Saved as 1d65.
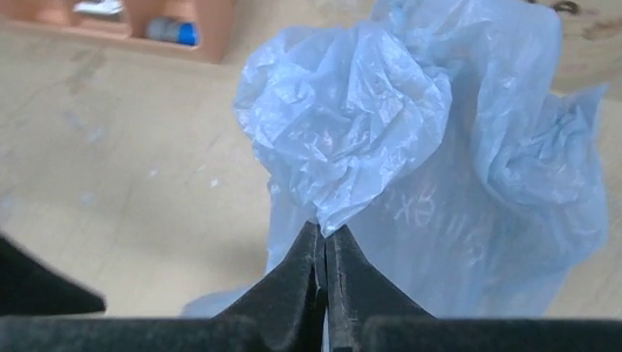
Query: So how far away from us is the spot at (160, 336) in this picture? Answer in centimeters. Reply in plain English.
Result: The z-distance from the camera to the spot at (160, 336) is 3.4 cm.
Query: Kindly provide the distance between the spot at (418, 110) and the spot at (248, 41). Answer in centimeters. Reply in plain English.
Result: The distance separating the spot at (418, 110) and the spot at (248, 41) is roughly 40.4 cm.
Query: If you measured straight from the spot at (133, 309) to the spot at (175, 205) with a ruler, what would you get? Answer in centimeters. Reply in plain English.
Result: From the spot at (133, 309) to the spot at (175, 205) it is 11.1 cm.
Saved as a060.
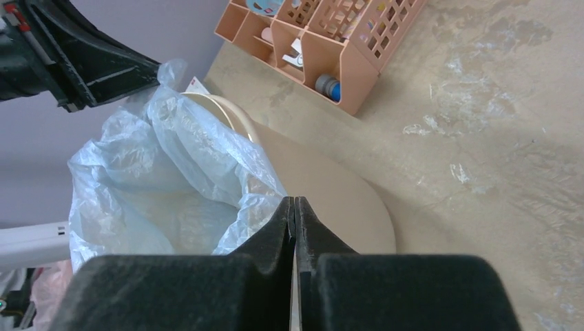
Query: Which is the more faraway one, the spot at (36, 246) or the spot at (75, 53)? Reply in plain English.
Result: In this photo, of the spot at (36, 246) and the spot at (75, 53), the more distant one is the spot at (36, 246).
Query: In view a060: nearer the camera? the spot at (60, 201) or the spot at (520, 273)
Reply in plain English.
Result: Looking at the spot at (60, 201) and the spot at (520, 273), the camera sits closer to the spot at (520, 273).
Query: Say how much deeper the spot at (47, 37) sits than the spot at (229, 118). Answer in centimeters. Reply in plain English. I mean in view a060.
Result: The spot at (47, 37) sits deeper in the scene than the spot at (229, 118), by 5.0 cm.
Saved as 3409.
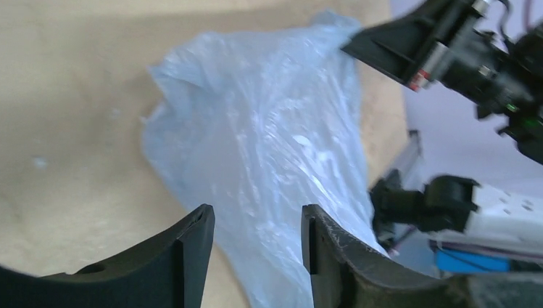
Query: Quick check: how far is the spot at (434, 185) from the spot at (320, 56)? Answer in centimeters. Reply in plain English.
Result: A string stretched from the spot at (434, 185) to the spot at (320, 56) would measure 32.7 cm.
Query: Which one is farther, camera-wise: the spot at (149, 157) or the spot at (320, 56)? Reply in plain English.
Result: Seen from the camera, of the spot at (149, 157) and the spot at (320, 56) the further one is the spot at (320, 56).
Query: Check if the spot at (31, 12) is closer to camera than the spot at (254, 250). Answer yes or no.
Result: yes
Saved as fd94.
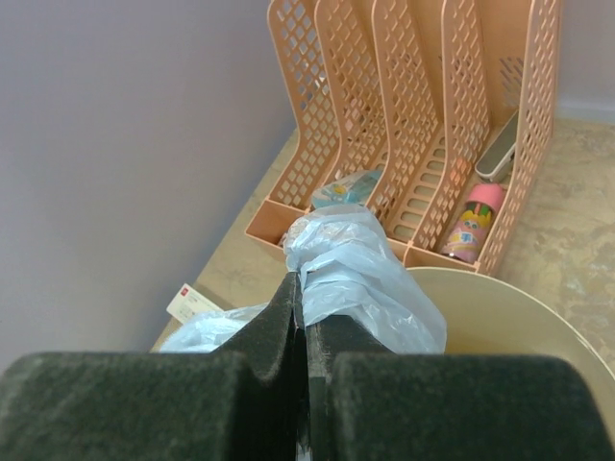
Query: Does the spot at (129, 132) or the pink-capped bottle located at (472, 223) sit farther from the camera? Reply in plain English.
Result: As for the spot at (129, 132) and the pink-capped bottle located at (472, 223), the farther away is the spot at (129, 132).
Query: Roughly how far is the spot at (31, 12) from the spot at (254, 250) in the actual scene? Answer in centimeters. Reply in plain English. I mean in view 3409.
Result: Taking depth into account, the spot at (31, 12) and the spot at (254, 250) are 22.2 cm apart.
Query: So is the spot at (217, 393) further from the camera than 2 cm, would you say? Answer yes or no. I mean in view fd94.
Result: yes
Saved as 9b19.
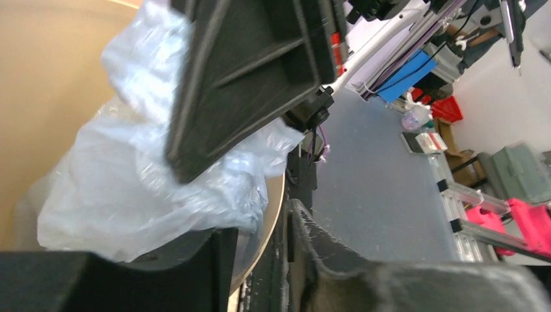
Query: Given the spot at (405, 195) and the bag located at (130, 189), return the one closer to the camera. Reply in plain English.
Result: In the depth comparison of the spot at (405, 195) and the bag located at (130, 189), the closer one is the bag located at (130, 189).
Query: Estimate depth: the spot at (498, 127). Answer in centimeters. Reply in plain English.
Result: Looking through the camera, the spot at (498, 127) is about 236.4 cm away.
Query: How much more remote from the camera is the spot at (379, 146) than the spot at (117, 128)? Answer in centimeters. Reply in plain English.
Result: Depth-wise, the spot at (379, 146) exceeds the spot at (117, 128) by 61.2 cm.
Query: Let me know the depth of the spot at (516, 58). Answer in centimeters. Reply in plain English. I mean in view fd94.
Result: The distance from the camera to the spot at (516, 58) comes out to 50.2 cm.
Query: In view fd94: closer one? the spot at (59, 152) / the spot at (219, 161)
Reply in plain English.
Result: For the spot at (59, 152) versus the spot at (219, 161), closer to the camera is the spot at (59, 152).
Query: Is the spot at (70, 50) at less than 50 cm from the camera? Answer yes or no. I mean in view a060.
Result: yes
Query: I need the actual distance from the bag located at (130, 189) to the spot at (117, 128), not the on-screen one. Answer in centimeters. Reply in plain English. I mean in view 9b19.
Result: The vector from the bag located at (130, 189) to the spot at (117, 128) has a length of 2.3 cm.
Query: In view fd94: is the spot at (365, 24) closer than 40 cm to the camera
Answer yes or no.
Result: no
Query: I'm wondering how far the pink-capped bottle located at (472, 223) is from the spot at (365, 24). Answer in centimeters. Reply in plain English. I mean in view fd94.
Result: From the spot at (365, 24) to the pink-capped bottle located at (472, 223) it is 30.6 cm.
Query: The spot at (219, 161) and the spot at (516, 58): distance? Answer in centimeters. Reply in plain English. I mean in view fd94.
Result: The segment joining the spot at (219, 161) and the spot at (516, 58) has a length of 48.4 cm.
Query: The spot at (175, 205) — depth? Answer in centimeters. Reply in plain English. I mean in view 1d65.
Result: The camera sees the spot at (175, 205) at a depth of 50.9 cm.
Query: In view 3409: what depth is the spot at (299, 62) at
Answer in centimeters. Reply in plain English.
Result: Looking through the camera, the spot at (299, 62) is about 28.2 cm away.
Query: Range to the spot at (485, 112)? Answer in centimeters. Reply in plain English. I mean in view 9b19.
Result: The distance from the camera to the spot at (485, 112) comes out to 252.9 cm.
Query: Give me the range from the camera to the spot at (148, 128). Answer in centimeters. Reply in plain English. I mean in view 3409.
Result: The scene depth at the spot at (148, 128) is 23.4 cm.
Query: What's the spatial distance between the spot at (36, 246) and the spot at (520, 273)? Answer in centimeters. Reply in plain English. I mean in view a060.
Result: The distance separating the spot at (36, 246) and the spot at (520, 273) is roughly 62.2 cm.
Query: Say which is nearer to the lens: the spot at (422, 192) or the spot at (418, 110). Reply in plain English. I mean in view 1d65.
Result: Looking at the spot at (422, 192) and the spot at (418, 110), what sits nearer the lens is the spot at (418, 110).
